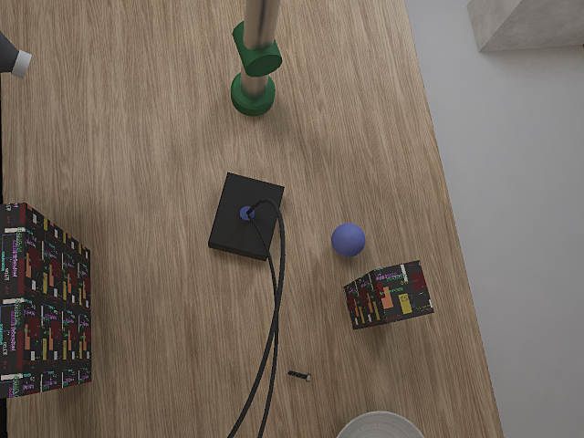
[INFO] point (341,292) or the box at pixel (42,305) farther away: Point (341,292)
[INFO] the ball at pixel (348,240) camera distance: 84 centimetres
[INFO] estimated 3D distance, the ball at pixel (348,240) to the box at pixel (42,305): 45 centimetres
[INFO] foreground pick, point (67,333) vs point (178,151): Point (67,333)
[INFO] point (297,207) distance from viewpoint: 90 centimetres
